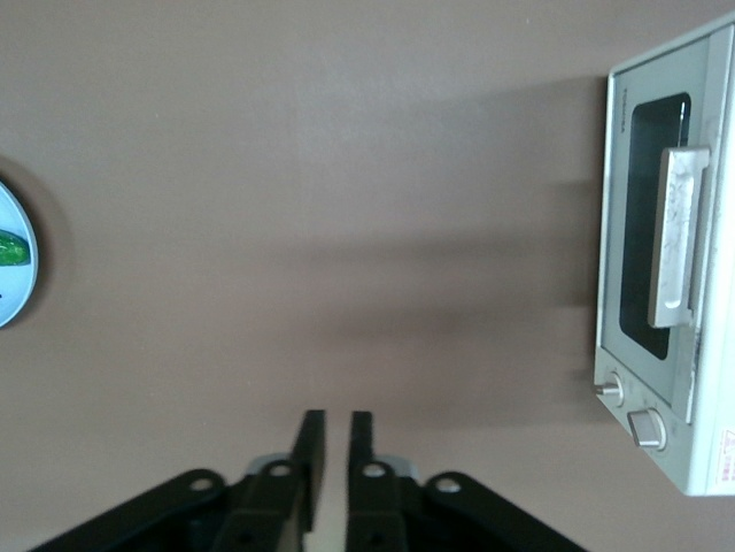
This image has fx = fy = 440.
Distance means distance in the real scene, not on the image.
Prompt: how far is it pixel x=617, y=445 to pixel x=157, y=377
Reply in plain English.
Response: 609 mm or so.

Prompt: Tell me the distance between the camera and pixel x=157, y=377. Reply in plain English.
Response: That's 575 mm.

Prompt: Distance of pixel x=146, y=498 from the lens? Reply in plain English.
Response: 98 mm, roughly.

Prompt: What's the distance from my viewpoint to pixel x=275, y=426? Reply in plain English.
Response: 586 mm.

Prompt: i need the depth for pixel x=617, y=445
Reply in plain English.
Response: It's about 577 mm away.

Prompt: Please report the distance between the lens and pixel x=451, y=462. Reply in plain English.
Response: 591 mm, roughly.

